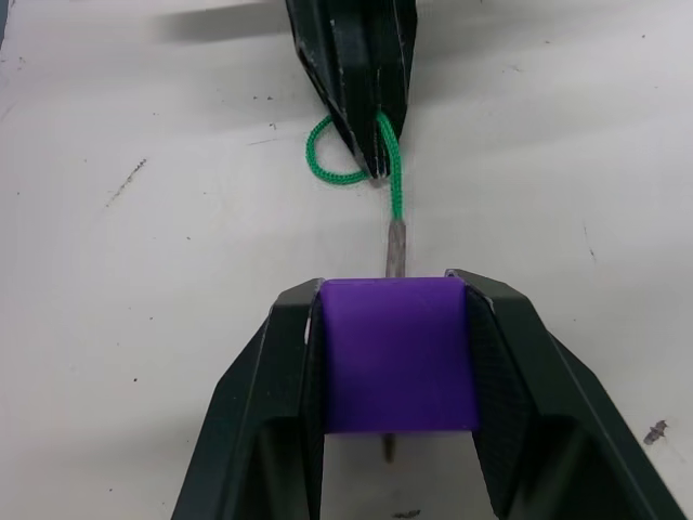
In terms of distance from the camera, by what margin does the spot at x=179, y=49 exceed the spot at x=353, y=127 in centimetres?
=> 3.2
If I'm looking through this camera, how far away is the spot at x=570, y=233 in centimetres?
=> 11.4
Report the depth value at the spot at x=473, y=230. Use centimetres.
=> 11.4
